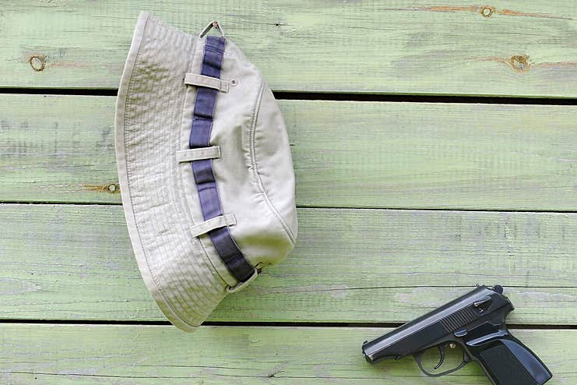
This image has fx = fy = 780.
Query: Please estimate the real-world length of the hat brim seen at (162, 174), taking its longest visible dimension. (in centimetres) No need to be exact. Leave out the unit.
Result: 31
Query: How long is the black pistol seen at (473, 340) in reality, in centimetres? No need to be exact. Leave out the unit.
Result: 20
